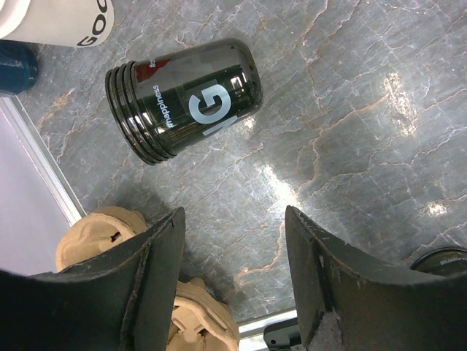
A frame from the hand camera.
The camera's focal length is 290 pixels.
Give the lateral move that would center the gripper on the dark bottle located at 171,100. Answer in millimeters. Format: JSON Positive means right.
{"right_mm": -48}
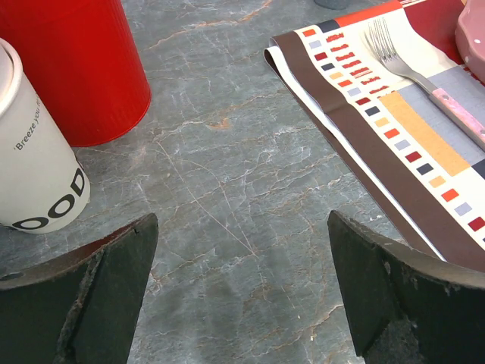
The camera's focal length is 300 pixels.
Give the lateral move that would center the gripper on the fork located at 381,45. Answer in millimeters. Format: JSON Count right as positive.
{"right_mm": 150}
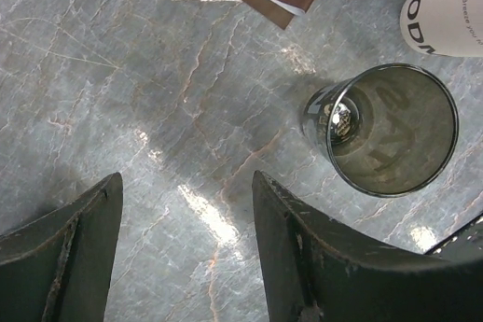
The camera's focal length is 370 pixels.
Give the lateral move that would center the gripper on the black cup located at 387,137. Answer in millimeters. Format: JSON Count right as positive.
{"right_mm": 164}
